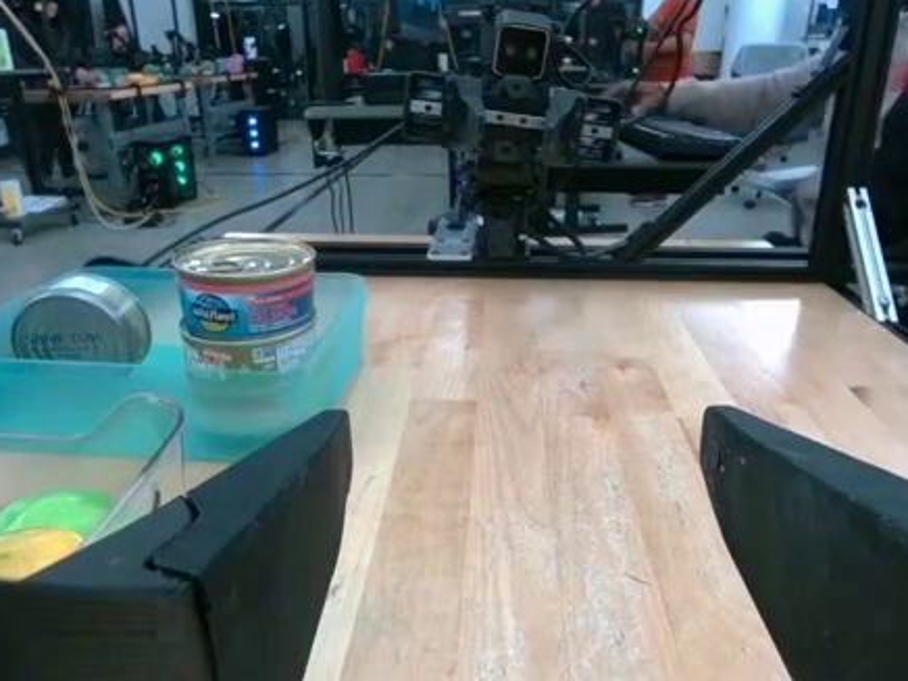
- the teal tray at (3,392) depth along approach from the gripper tips (millimetres): 276
- the teal tray lateral side relative to the gripper: left
- the tin at (271,355) horizontal side vs hand: left
- the can at (242,273) distance from fingertips (millimetres): 332
